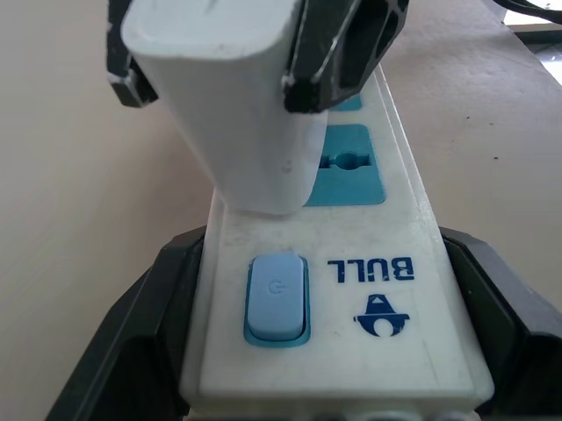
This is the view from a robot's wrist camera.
Input: Which is the closer of the two, point x=369, y=231 or the small white cube-shaped plastic charger at x=233, y=113? Format: JSON
Output: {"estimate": "small white cube-shaped plastic charger at x=233, y=113"}
Input: Report the depth value at the pale blue switch at x=278, y=299. Use centimeters. A rough figure will do. Format: JSON
Output: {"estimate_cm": 7}
Input: I need to know: is point x=360, y=72 nearer the camera than point x=362, y=196 is? Format: JSON
Output: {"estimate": true}
